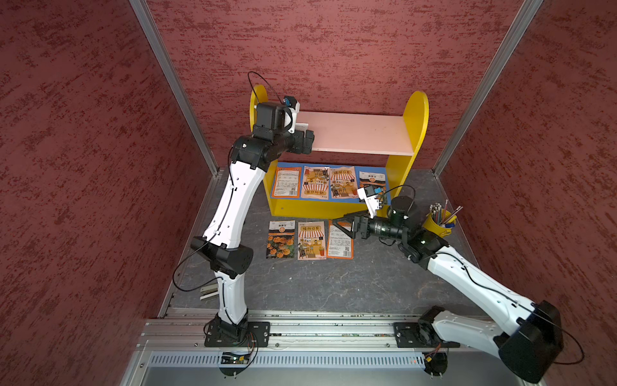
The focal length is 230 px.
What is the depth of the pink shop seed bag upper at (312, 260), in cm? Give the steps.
True size ≈ 11.5 cm
Endpoints: (297, 260), (326, 259)
Apparent size = √((326 - 297)² + (260 - 259)²) = 29 px
Depth = focal length × true size / apparent size = 230 × 11.5 / 29 = 91.2 cm
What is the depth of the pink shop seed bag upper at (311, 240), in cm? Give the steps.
True size ≈ 11.8 cm
Endpoints: (297, 240), (325, 240)
Apparent size = 325 - 297 = 28 px
Depth = focal length × true size / apparent size = 230 × 11.8 / 28 = 96.9 cm
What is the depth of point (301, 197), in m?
0.928
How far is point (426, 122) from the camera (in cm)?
65.8
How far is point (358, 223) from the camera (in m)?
0.613
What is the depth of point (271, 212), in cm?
102.6
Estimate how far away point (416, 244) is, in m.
0.554
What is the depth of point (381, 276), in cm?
88.4
